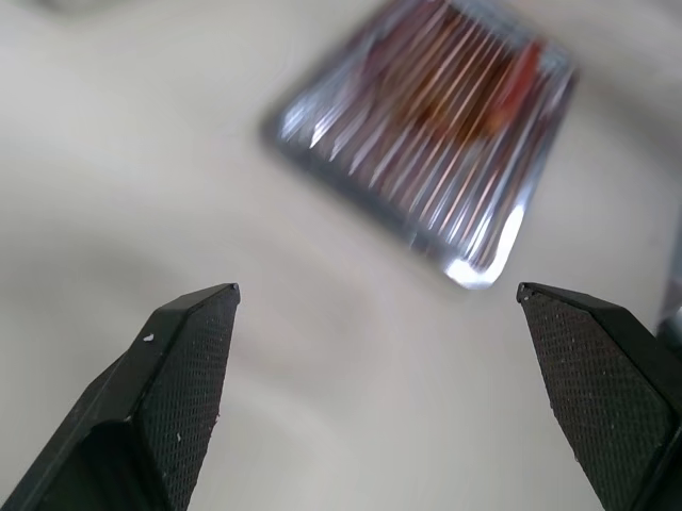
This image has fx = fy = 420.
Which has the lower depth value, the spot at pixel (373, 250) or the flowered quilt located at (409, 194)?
Not visible.
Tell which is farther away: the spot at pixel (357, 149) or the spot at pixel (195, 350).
spot at pixel (357, 149)
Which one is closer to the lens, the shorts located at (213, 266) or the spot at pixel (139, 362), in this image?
Shorts not found.
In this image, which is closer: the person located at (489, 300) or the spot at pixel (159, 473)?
Not found.
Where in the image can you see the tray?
(427, 160)
